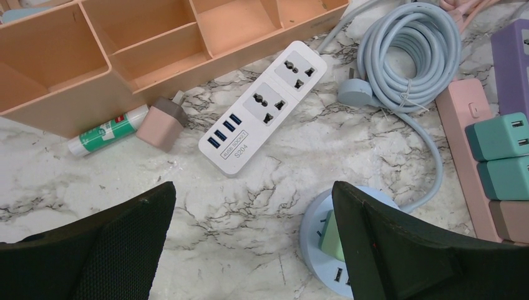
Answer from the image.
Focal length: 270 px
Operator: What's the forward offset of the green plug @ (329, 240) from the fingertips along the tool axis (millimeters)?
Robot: ~9 millimeters.
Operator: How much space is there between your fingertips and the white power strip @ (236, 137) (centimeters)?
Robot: ~12 centimeters.
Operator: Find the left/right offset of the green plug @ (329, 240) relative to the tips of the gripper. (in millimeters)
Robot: Right 61 millimeters.
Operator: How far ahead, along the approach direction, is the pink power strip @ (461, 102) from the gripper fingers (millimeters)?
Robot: ~155 millimeters.
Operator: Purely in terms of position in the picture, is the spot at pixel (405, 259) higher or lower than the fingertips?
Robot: Lower.
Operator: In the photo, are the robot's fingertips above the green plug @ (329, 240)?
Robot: Yes.
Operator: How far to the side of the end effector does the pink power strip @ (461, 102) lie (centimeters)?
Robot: Right 23 centimeters.
